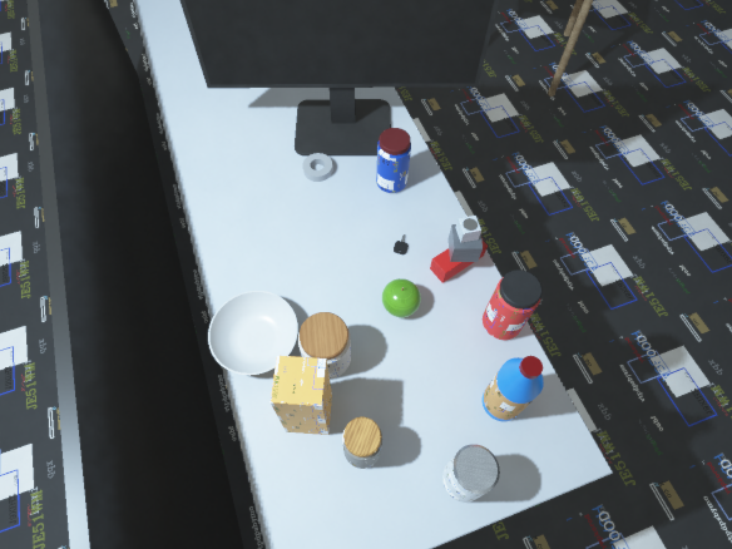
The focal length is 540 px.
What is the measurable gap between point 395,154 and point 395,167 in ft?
0.12

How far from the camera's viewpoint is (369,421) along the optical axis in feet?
2.75

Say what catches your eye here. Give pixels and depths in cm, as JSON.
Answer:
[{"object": "can", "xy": [470, 473], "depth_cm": 79.3}, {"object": "monitor", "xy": [340, 6], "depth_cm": 95.9}, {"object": "block", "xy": [463, 248], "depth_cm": 99.4}]

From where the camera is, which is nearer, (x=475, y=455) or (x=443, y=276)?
(x=475, y=455)

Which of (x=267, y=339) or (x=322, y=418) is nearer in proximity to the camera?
(x=322, y=418)

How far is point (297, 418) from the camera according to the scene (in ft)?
2.74

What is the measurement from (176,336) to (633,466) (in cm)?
125.7

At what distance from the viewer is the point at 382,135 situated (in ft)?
3.46

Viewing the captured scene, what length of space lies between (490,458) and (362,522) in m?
0.23

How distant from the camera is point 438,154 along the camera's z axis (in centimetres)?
201.8

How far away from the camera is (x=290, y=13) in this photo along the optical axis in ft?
3.18

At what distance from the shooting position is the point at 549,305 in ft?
5.71

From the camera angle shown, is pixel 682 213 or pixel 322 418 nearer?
pixel 322 418

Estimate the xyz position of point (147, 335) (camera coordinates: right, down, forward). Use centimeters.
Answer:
(-43.8, 12.1, 108.2)

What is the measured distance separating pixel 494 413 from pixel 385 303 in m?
0.26

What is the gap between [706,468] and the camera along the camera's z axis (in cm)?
152.8

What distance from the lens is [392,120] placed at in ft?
4.13

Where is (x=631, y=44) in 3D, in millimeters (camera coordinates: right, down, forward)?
(1126, -979, 2305)
